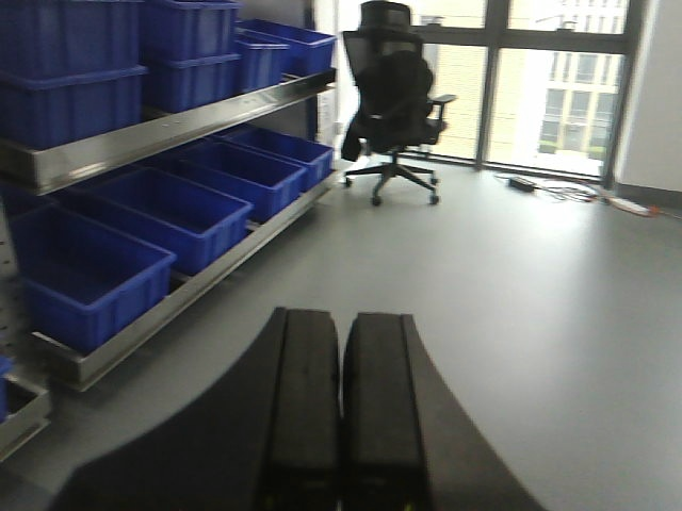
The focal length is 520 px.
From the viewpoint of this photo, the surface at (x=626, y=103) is 111 inches away.
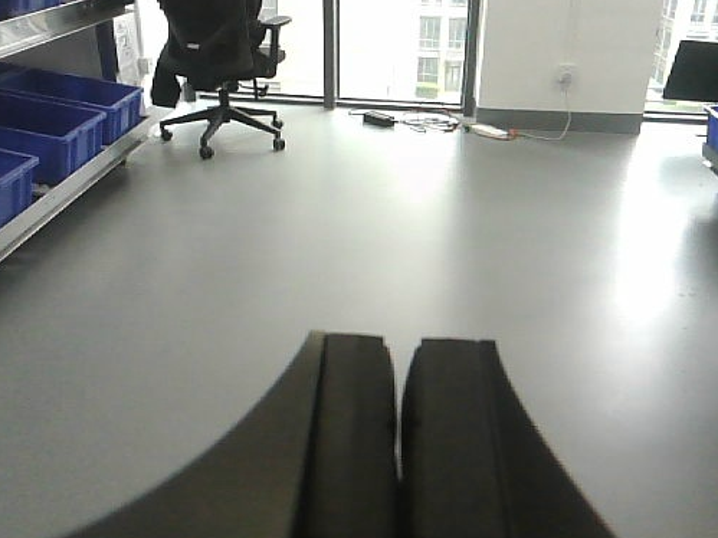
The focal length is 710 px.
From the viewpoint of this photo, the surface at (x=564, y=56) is 126 inches away.
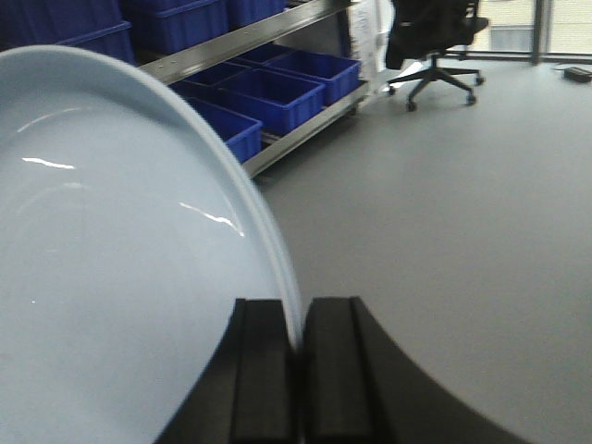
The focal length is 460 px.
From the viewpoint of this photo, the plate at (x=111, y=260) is 7 inches away.
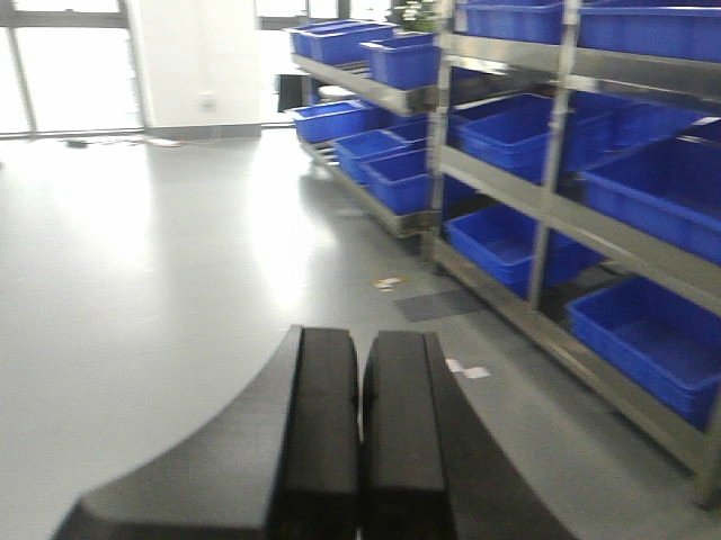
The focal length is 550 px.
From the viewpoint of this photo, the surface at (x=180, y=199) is 114 inches away.
